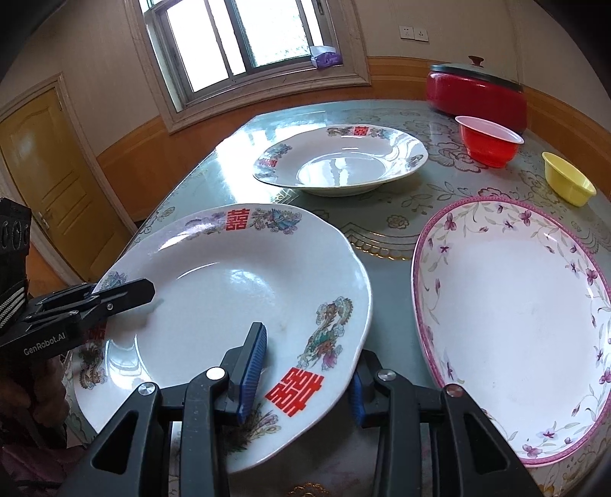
How far off is pixel (490,268) from whoever took this picture? Roughly is fine.
~142 millimeters
Distance from camera: which is greater, pixel (101,230) or the table at (214,161)?
pixel (101,230)
Compare the depth of pixel (373,200) and pixel (476,417). Which is farther?
pixel (373,200)
